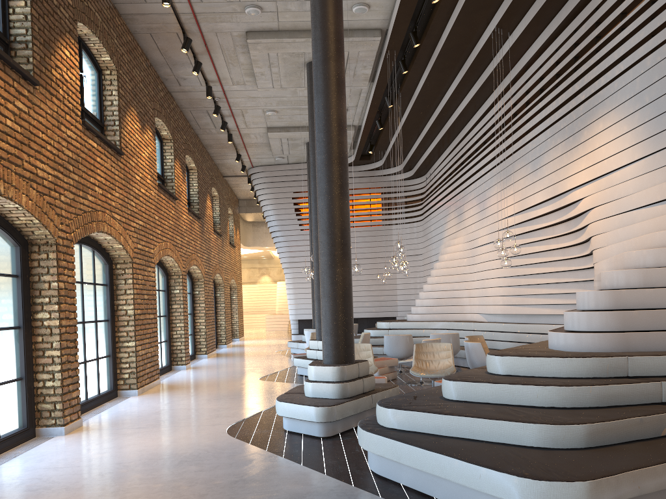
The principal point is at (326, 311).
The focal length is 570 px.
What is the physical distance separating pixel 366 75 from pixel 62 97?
6.58 meters

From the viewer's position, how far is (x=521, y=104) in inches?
386

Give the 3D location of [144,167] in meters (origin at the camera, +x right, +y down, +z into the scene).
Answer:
(-3.26, -2.58, 10.26)

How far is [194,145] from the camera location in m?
15.2

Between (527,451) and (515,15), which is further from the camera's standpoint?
(515,15)

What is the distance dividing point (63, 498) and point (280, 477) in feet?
5.39

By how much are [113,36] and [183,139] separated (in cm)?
500

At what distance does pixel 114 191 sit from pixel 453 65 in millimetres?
6561

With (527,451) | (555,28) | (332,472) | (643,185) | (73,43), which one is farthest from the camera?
(555,28)

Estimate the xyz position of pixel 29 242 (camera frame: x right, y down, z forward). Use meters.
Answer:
(-3.37, -0.78, 6.52)

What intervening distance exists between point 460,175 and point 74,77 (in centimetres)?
892

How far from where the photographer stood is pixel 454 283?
13.3m

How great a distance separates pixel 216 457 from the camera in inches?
210

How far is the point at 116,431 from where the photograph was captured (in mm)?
6645

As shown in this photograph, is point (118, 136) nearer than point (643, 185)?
No

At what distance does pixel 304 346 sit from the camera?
51.9 feet

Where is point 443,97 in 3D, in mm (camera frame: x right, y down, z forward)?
(2520, -4600, 12295)

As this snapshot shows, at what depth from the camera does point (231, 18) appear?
371 inches

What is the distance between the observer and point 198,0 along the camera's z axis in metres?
8.82

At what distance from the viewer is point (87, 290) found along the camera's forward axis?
8383 mm

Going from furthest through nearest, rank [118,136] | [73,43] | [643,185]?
1. [118,136]
2. [73,43]
3. [643,185]

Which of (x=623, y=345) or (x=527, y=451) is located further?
(x=623, y=345)

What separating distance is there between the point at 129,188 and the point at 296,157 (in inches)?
386
